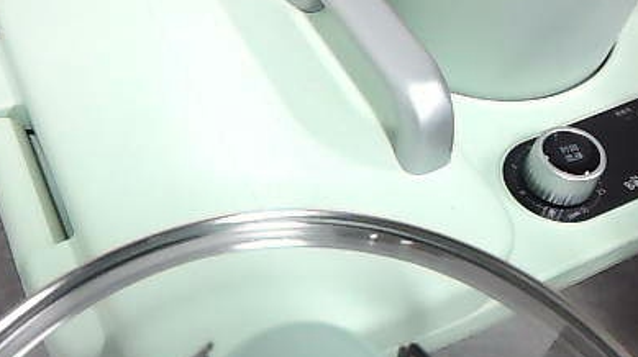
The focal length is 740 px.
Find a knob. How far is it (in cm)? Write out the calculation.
Location: (565, 164)
Opposite edges: (546, 200), (581, 129)
Apparent size = √((581 − 546)² + (200 − 129)²) = 79 px
Physical size ≈ 3.9 cm
Distance from the camera = focal length × physical size / apparent size = 740 × 3.9 / 79 = 36.5 cm
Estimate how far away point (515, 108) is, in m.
0.384
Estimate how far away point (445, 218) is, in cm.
30.3
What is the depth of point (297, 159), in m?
0.317
